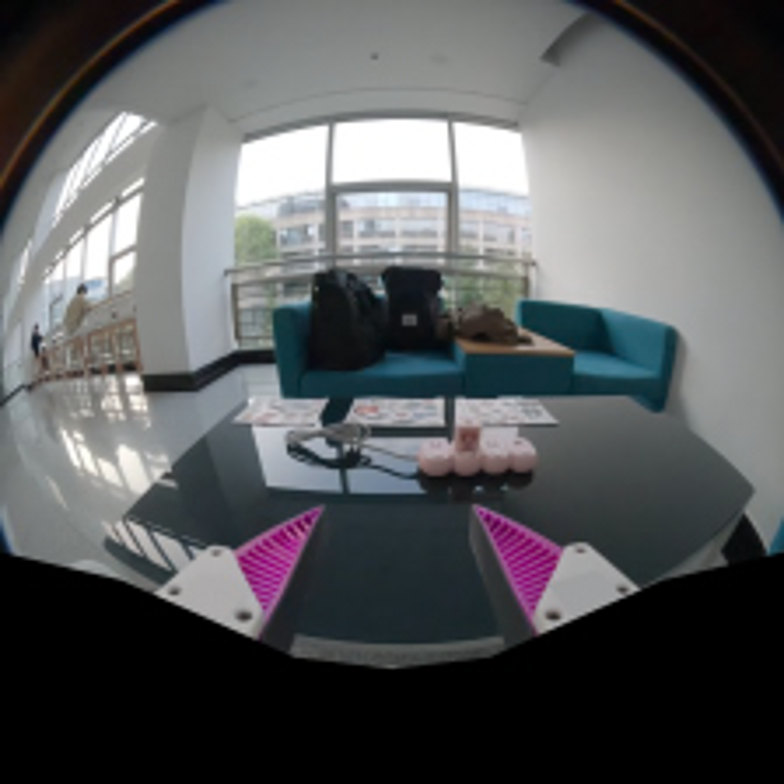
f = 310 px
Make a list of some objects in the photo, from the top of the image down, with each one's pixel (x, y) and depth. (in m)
1. black backpack: [414, 309]; 1.445 m
2. black backpack: [348, 320]; 1.091 m
3. brown bag: [481, 323]; 1.132 m
4. teal sofa: [614, 351]; 1.461 m
5. wooden side table: [540, 365]; 1.049 m
6. teal sofa: [400, 376]; 1.082 m
7. pink box: [467, 432]; 0.452 m
8. grey cable: [355, 435]; 0.536 m
9. pink power strip: [439, 456]; 0.456 m

